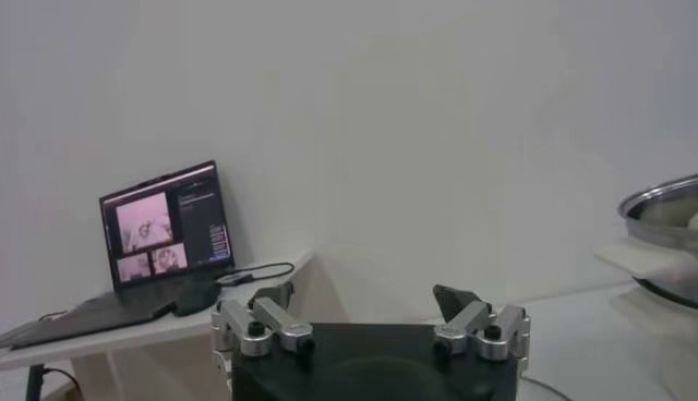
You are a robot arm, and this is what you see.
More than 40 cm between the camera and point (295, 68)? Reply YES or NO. YES
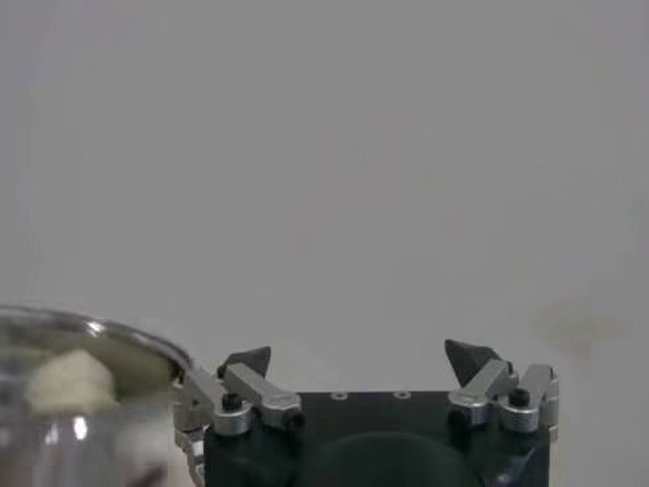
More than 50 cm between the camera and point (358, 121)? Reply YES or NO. YES
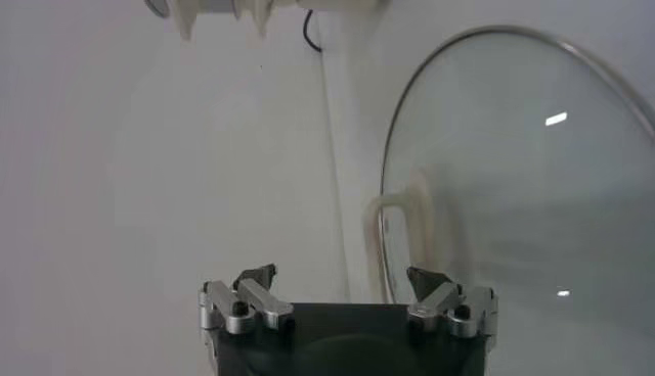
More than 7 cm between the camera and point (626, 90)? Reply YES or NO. YES
